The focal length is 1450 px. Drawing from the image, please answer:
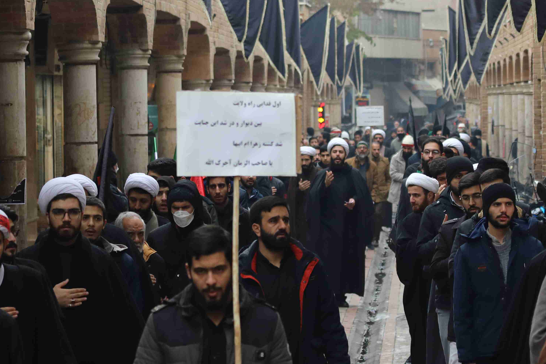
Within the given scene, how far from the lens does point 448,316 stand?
9.23 meters

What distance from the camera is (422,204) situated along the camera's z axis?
11149 mm

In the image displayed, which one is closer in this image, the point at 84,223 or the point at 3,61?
the point at 84,223

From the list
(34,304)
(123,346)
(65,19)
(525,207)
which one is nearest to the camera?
(34,304)

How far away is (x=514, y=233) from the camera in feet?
26.1

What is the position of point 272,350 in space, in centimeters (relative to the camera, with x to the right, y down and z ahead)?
(0, 62, 535)

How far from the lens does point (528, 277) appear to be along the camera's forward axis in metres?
6.47

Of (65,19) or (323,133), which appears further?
(323,133)

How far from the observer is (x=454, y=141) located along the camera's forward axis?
1575 centimetres

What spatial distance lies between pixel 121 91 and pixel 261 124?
48.2 feet

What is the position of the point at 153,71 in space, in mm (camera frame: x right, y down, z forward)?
(-2407, -2221, 29441)

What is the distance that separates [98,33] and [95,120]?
1328mm

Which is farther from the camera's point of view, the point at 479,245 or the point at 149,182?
the point at 149,182

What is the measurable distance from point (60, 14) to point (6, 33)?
3.14 metres

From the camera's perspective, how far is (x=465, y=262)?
25.9 feet

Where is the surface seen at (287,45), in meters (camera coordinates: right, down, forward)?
(0.39, -3.55, 38.14)

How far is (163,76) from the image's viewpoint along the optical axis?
2447 cm

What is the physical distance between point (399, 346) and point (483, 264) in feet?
20.3

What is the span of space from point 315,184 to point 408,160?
454 cm

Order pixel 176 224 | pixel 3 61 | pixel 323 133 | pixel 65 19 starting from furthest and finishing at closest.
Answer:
1. pixel 323 133
2. pixel 65 19
3. pixel 3 61
4. pixel 176 224

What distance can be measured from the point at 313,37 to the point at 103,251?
37451mm

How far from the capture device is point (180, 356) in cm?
513

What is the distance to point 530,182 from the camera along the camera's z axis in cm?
3038
